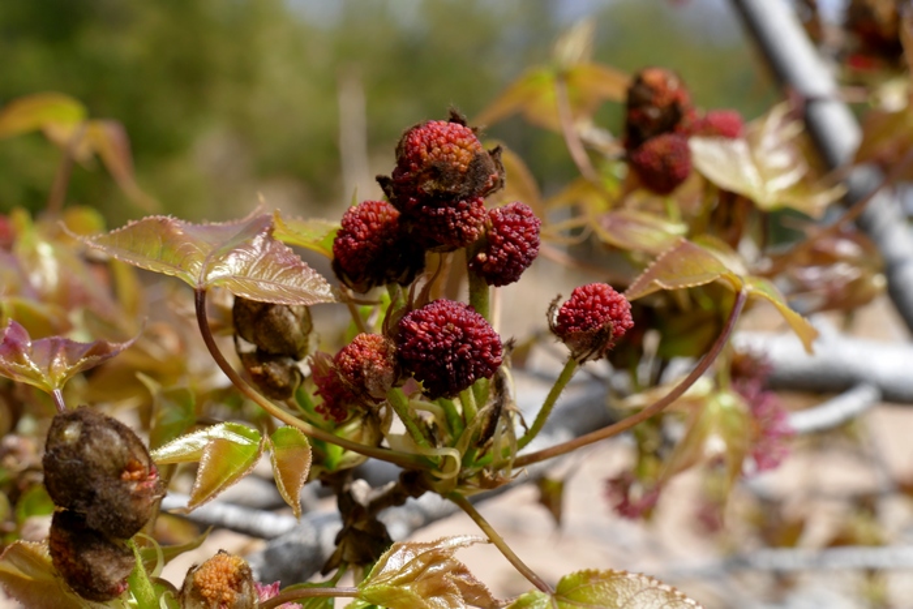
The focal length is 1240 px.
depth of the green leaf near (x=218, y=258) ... 10.3 cm
